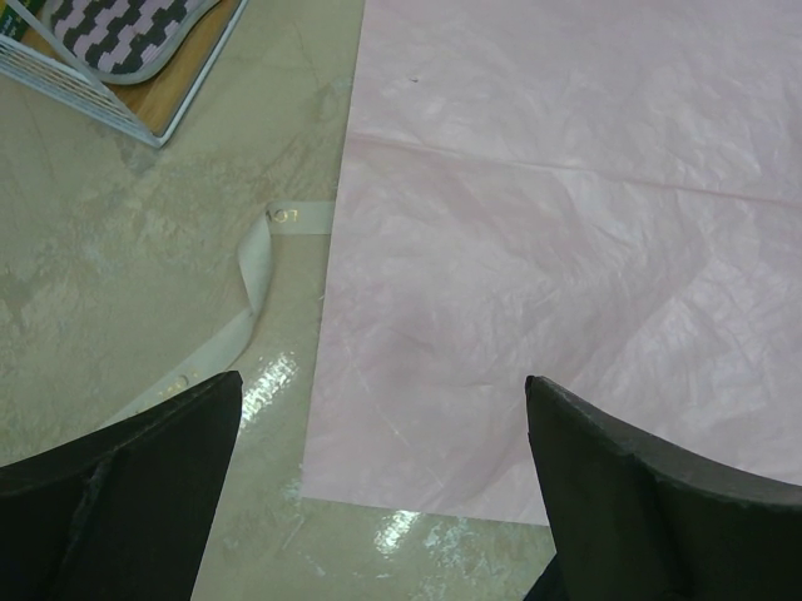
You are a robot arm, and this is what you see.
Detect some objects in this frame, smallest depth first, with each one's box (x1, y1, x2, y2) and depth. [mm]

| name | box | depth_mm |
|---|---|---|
| white metal rack | [0, 0, 248, 146] | 305 |
| checkered slipper | [43, 0, 219, 84] | 331 |
| white ribbon | [103, 202, 335, 427] | 361 |
| pink plastic sheet | [303, 0, 802, 523] | 379 |

